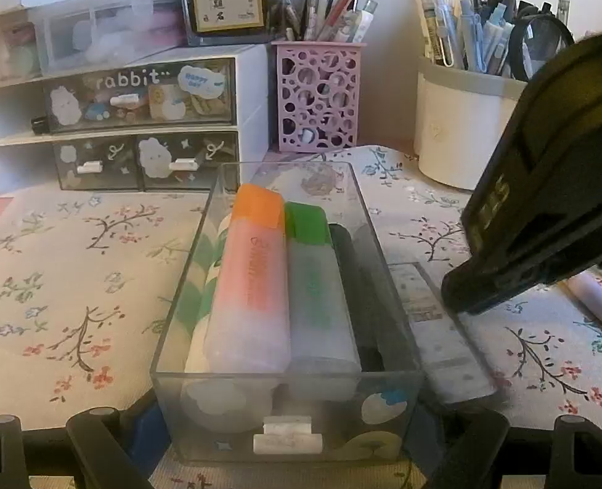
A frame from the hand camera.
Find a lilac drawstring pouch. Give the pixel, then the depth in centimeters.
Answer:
no lilac drawstring pouch in this image
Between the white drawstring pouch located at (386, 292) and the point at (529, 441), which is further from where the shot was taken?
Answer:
white drawstring pouch not visible
Where in the image do you see a little drawer, and how far from the camera (in centimeters)?
Answer:
(136, 97), 28.2 cm
